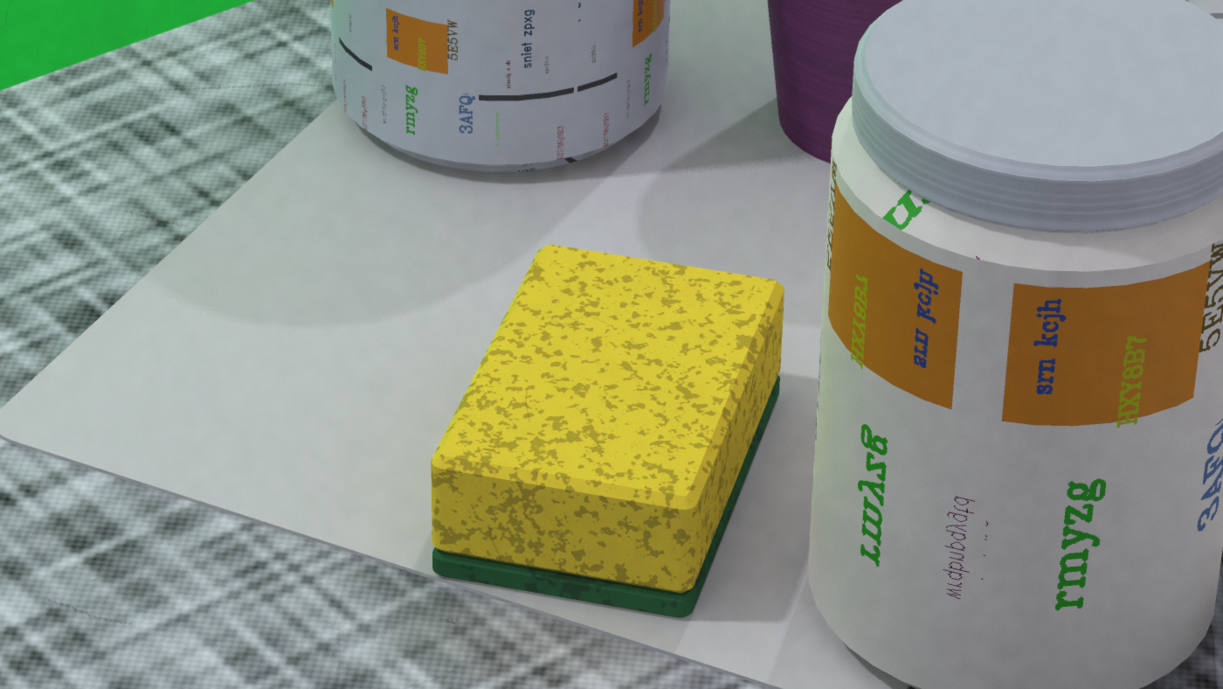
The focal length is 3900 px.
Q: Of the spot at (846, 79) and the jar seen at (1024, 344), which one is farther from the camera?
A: The spot at (846, 79).
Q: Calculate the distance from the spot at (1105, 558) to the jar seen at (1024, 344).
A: About 5.6 cm.
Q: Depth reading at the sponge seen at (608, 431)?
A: About 83.6 cm.
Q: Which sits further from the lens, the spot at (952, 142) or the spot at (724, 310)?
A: The spot at (724, 310).
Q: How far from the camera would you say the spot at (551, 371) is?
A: About 85.4 cm.
